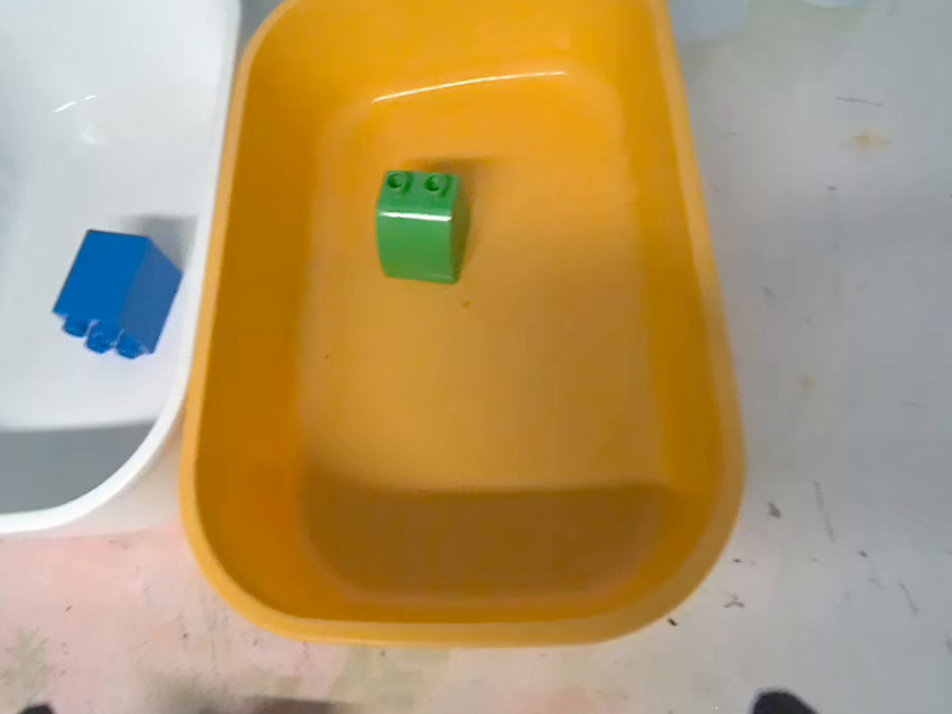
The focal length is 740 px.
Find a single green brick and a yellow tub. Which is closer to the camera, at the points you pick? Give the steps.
Single green brick: pixel (420, 226), depth ≈ 29.3 cm
Yellow tub: pixel (704, 311), depth ≈ 21.3 cm
Compare the depths: 21.3 < 29.3
Closer to the camera: yellow tub
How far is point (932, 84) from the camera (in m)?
0.302
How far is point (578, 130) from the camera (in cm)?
32.4
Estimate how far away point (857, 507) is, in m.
0.244
